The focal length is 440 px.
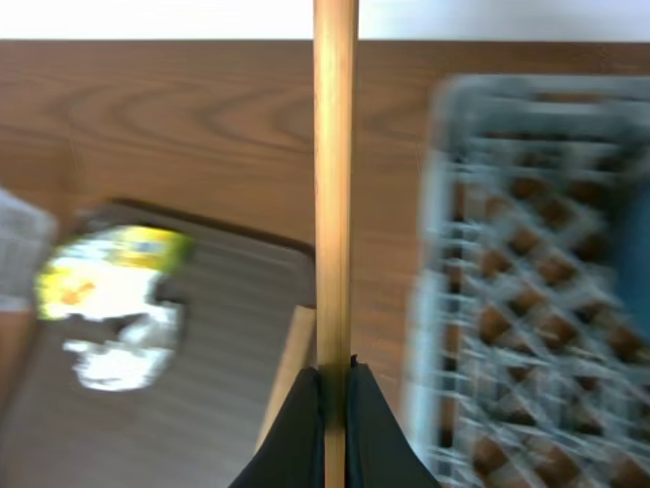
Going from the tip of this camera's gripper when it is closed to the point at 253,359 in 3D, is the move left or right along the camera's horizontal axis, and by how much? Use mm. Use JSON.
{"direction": "left", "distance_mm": 68}

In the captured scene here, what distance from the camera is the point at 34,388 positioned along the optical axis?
45.1cm

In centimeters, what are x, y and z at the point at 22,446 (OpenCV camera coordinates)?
(-30.4, 20.3, 43.8)

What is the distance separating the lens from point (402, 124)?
0.458 metres

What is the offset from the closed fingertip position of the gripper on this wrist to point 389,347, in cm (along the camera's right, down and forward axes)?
(5.9, 6.1, 31.0)

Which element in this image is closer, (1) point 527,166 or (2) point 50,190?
(1) point 527,166

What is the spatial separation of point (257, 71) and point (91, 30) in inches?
9.02

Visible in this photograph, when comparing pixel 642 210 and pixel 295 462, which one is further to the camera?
pixel 642 210

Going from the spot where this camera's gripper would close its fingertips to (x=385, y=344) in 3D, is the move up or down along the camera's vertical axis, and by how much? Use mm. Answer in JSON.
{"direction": "down", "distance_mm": 59}

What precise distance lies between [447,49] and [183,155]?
0.312m

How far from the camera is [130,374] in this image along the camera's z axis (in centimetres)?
41.1

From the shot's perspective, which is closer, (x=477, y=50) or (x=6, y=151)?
(x=477, y=50)

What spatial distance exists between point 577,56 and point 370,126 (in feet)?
0.721

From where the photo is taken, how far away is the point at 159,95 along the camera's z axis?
0.521 meters

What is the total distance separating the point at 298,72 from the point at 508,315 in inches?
13.31

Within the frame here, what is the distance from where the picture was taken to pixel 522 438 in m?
0.359

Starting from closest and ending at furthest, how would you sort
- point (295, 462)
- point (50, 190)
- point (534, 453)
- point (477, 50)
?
point (295, 462)
point (534, 453)
point (477, 50)
point (50, 190)

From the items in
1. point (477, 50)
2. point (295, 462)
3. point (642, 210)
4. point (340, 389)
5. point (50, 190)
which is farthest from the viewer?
point (50, 190)

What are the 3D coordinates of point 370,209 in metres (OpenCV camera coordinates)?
(0.046, -0.035, 0.441)

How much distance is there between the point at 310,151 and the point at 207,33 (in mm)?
201

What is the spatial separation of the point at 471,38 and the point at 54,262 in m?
0.492

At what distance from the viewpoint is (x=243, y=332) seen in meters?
0.430

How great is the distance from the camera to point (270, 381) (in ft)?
1.358

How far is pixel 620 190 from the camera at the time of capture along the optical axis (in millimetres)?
389

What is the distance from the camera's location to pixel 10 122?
0.550m

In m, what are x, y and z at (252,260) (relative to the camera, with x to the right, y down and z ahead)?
(-0.073, 0.017, 0.446)

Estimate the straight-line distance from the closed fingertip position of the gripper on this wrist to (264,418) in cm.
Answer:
34.1
